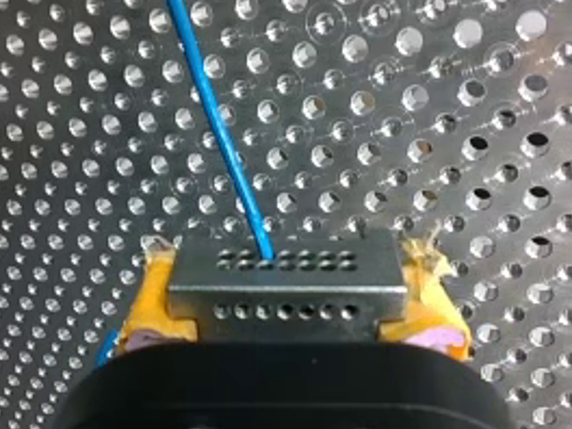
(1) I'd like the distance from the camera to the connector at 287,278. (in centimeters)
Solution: 12.2 cm.
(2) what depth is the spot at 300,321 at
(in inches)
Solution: 4.8 in.
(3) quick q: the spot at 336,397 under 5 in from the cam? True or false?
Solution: True.
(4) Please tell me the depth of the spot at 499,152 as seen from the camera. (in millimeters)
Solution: 251 mm.
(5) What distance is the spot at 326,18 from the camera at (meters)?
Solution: 0.257 m.
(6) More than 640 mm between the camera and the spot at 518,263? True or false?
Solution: False.
